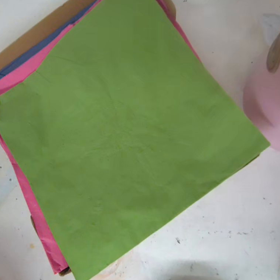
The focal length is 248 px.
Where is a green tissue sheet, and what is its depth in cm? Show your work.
Position in the image: (119, 136)
Edge pixels: (34, 192), (200, 62)
Size in the image = sqrt((200 - 34)^2 + (192 - 62)^2) = 211 px
True size: about 19.6 cm
Distance = focal length * true size / size in the image = 248 * 19.6 / 211 = 23.0 cm
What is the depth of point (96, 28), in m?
0.242
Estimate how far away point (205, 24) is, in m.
0.273
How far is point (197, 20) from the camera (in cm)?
27.5
